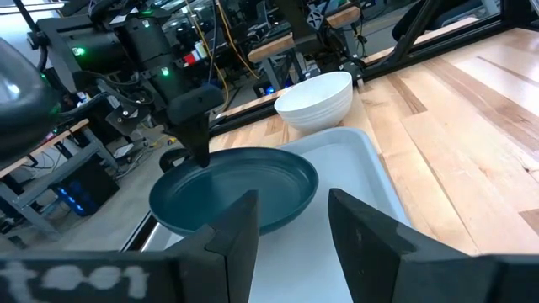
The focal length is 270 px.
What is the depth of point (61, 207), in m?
3.23
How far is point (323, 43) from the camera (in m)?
0.59
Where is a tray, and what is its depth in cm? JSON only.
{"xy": [298, 272], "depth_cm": 28.4}
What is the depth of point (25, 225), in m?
2.76
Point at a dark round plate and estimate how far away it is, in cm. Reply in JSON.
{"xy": [195, 190], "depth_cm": 35.6}
